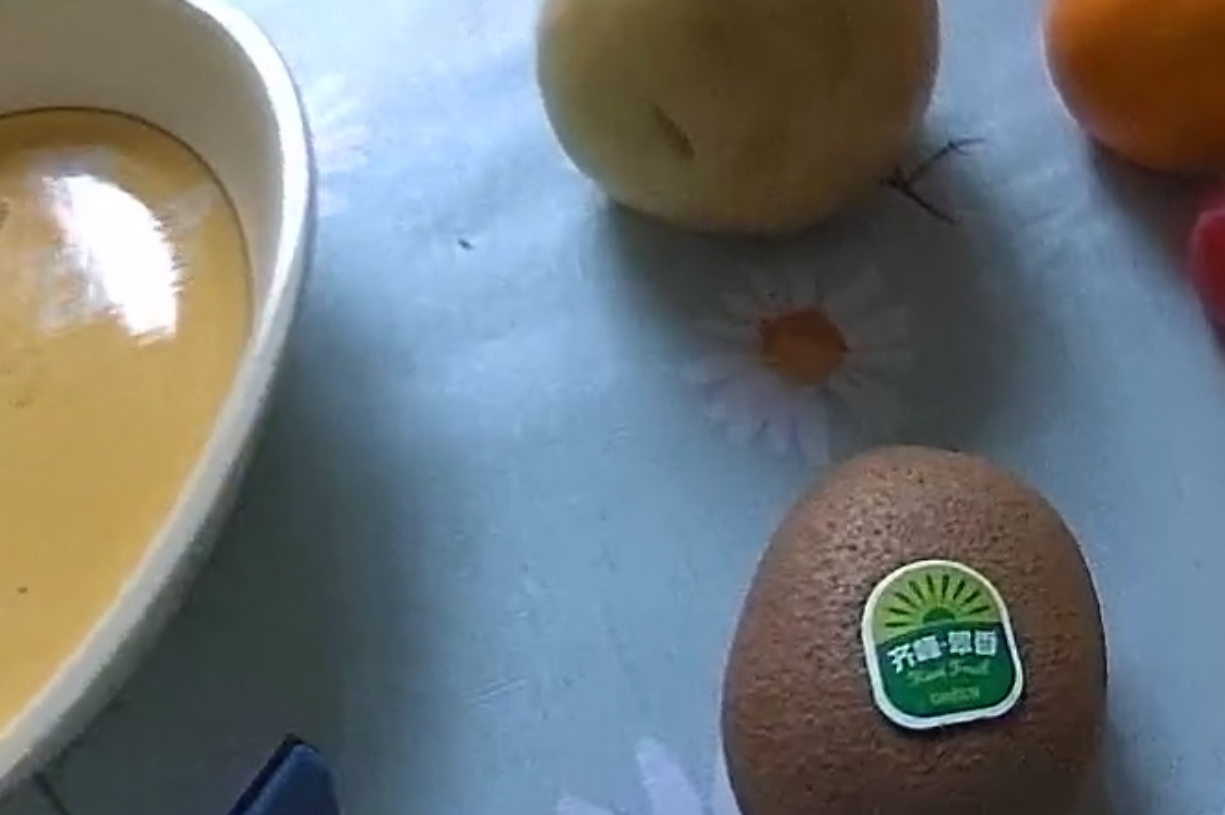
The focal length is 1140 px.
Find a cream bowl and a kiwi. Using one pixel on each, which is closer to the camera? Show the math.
Cream bowl: pixel (72, 39), depth ≈ 20.3 cm
Kiwi: pixel (912, 764), depth ≈ 12.5 cm
Depths: 12.5 < 20.3
Closer: kiwi
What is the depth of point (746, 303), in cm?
20.1
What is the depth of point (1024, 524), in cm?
14.4
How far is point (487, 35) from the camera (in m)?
0.24
